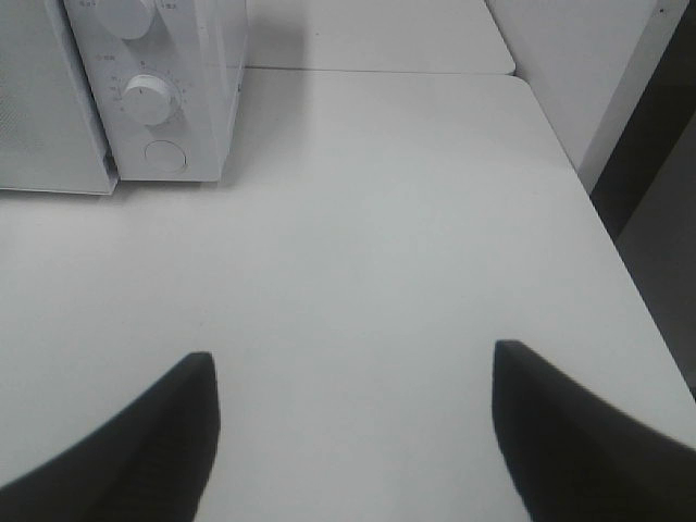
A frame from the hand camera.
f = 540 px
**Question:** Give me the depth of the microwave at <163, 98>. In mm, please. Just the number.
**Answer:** 429

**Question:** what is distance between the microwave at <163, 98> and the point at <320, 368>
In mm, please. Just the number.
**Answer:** 242

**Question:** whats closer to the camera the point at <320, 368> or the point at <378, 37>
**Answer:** point at <320, 368>

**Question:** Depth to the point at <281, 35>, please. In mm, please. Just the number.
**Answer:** 741

